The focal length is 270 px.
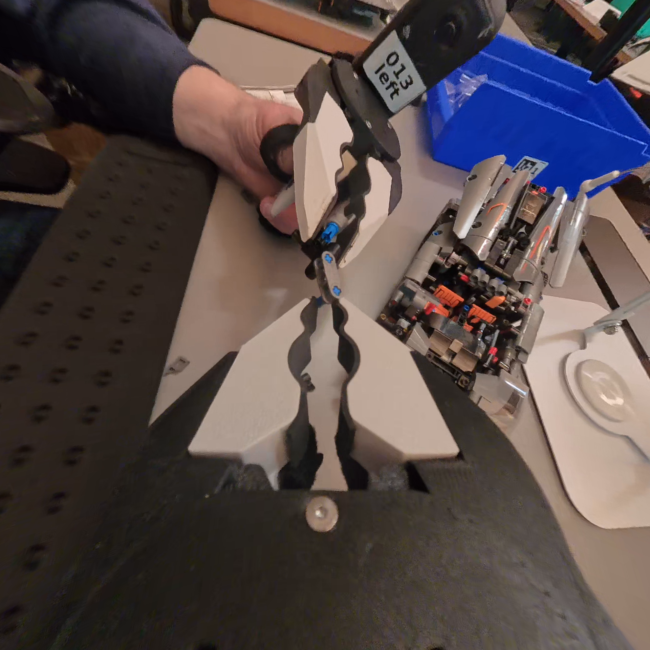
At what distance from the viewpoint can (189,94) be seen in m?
0.238

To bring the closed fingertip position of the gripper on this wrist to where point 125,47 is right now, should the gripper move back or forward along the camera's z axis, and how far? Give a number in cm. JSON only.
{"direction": "forward", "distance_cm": 7.4}

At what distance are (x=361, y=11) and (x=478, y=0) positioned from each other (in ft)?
1.680

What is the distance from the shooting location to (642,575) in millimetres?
211

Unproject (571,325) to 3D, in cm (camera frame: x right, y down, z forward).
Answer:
(28.6, 0.0, 31.6)

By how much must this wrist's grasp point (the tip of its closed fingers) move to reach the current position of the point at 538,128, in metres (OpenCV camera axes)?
(0.274, -0.239, 0.199)

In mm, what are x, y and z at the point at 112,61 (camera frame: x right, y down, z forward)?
(-178, -221, 228)

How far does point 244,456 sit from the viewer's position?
0.206 feet

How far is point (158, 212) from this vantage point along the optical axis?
0.757ft

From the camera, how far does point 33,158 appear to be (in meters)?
0.351

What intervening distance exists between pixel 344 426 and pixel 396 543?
0.118 feet

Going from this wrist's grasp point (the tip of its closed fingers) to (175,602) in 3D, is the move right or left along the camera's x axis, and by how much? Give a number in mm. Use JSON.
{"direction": "left", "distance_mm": 22}

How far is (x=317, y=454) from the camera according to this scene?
0.646 feet

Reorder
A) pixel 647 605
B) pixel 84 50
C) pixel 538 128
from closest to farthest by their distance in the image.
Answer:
pixel 647 605 → pixel 84 50 → pixel 538 128

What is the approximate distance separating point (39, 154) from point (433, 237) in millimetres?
505

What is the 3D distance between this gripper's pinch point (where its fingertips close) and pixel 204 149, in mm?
227

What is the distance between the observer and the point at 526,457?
0.766ft

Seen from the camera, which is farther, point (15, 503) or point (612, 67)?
point (612, 67)

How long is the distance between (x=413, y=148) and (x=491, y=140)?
10.3 cm

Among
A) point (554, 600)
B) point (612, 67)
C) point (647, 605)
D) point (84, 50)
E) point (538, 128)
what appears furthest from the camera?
point (612, 67)

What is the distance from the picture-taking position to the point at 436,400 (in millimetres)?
77

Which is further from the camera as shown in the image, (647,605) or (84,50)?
(84,50)

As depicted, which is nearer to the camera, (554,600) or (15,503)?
(554,600)

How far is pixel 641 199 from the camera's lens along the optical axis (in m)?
1.747

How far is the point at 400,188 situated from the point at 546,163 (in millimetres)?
352

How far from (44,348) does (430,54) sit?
30.1 centimetres

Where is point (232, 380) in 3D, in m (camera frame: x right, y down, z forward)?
(-0.028, 0.017, 0.083)
